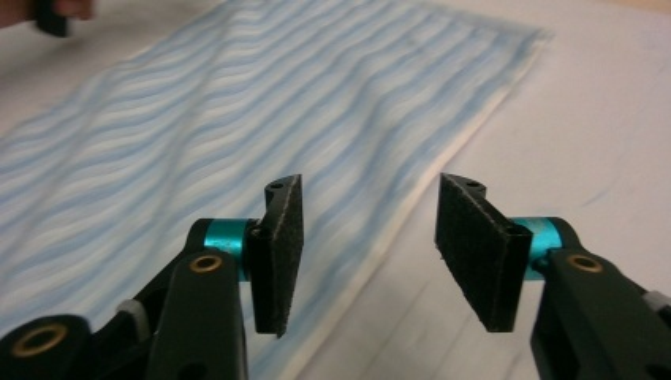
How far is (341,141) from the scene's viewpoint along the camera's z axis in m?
0.191

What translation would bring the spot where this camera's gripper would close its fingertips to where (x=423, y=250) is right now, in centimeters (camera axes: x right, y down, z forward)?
(2.9, 2.0, 3.6)

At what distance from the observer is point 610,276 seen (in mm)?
63

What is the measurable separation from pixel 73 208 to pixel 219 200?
0.079 metres

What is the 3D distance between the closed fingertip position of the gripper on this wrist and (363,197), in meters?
0.056

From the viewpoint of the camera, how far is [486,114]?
19.3 cm

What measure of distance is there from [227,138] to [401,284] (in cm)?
12.8

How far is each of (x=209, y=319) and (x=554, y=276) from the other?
63 millimetres

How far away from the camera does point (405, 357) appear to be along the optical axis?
0.410 ft

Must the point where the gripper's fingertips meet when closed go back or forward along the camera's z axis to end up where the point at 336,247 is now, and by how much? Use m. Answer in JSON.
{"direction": "forward", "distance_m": 0.041}

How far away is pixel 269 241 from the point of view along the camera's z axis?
0.073 metres

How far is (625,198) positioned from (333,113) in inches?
5.92

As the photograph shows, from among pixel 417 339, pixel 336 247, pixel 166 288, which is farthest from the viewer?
pixel 336 247

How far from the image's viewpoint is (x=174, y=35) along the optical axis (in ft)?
0.909

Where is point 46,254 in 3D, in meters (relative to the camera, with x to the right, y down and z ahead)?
(-0.139, 0.031, 0.165)

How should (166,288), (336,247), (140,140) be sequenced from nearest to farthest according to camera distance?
1. (166,288)
2. (336,247)
3. (140,140)

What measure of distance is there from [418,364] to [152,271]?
119mm

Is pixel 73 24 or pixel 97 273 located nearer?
pixel 97 273

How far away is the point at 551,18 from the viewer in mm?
243

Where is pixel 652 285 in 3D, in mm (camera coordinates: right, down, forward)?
(122, 37, 131)

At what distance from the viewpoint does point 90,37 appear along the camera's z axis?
289mm

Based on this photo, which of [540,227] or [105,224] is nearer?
[540,227]

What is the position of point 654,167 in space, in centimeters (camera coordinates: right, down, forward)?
(15.2, -1.1, 16.2)

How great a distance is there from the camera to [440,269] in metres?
0.143

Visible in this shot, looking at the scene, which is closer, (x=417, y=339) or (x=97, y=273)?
(x=417, y=339)

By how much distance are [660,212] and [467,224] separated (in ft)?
0.416

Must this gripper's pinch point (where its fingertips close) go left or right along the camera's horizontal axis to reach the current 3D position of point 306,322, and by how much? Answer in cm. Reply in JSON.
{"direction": "left", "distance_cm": 2.0}
